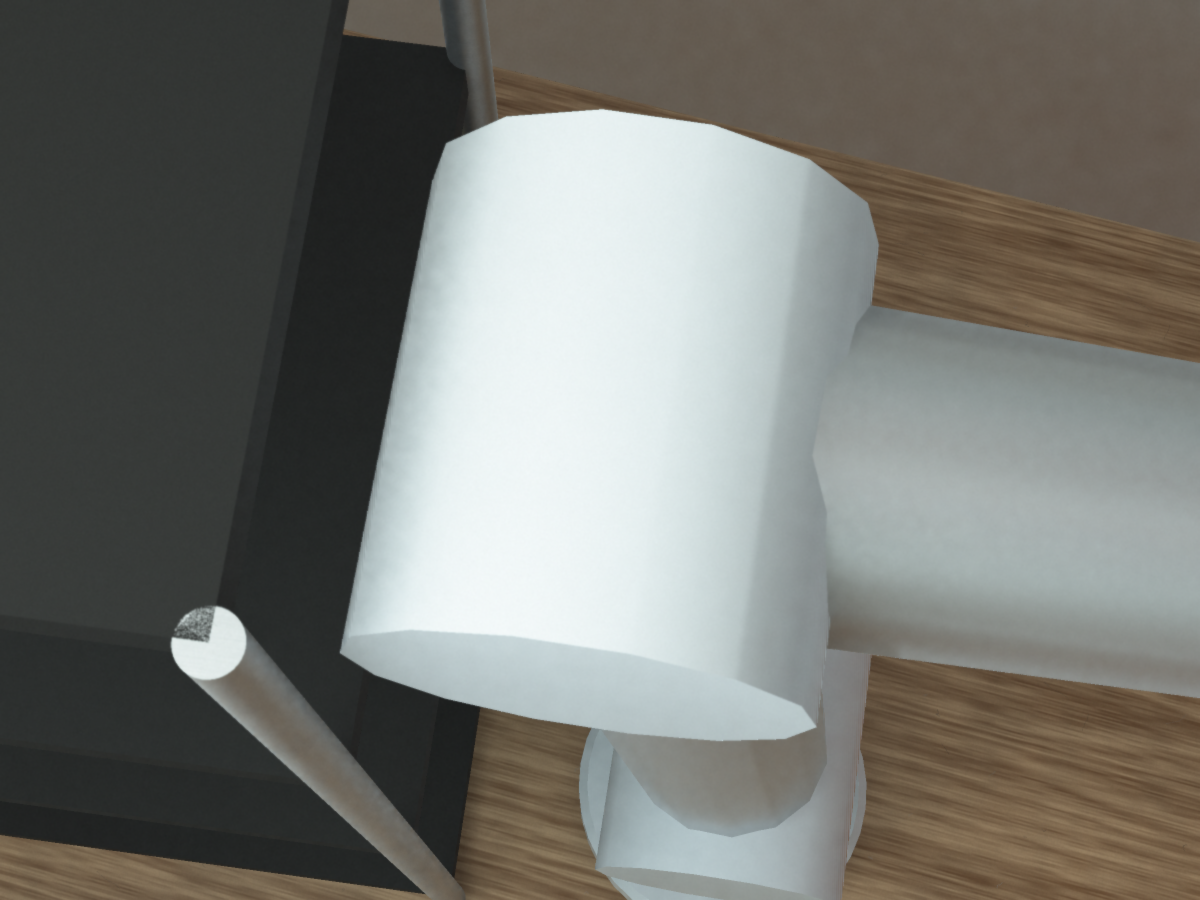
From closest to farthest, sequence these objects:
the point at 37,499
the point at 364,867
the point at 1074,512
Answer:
the point at 37,499
the point at 1074,512
the point at 364,867

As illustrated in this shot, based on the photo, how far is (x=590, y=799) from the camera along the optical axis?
0.960 m

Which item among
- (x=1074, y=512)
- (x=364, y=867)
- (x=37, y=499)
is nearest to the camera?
(x=37, y=499)

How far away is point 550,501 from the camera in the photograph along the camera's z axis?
15.75 inches

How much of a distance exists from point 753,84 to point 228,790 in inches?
36.75

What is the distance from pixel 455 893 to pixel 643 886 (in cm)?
8.8

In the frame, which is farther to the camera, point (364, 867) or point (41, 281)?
point (364, 867)

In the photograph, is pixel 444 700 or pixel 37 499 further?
pixel 444 700

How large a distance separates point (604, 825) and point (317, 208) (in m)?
0.341

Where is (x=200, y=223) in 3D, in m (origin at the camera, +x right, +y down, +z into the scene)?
(-0.077, -0.043, 0.398)

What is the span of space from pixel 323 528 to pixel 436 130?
127mm

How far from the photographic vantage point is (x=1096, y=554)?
442 mm

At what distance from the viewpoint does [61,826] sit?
975 millimetres

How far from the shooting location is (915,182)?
1.084 m

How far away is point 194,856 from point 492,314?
61.7 centimetres

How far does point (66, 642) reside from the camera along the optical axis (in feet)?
1.913

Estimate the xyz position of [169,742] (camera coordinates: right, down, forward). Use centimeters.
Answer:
(-11.9, 8.1, 57.5)

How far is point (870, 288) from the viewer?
46.1cm

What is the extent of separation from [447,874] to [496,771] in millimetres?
133

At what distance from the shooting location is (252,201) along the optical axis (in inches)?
15.71

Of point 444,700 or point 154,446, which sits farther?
point 444,700

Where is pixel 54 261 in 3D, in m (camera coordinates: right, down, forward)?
(-0.104, -0.036, 0.396)

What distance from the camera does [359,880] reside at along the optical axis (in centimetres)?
96.8
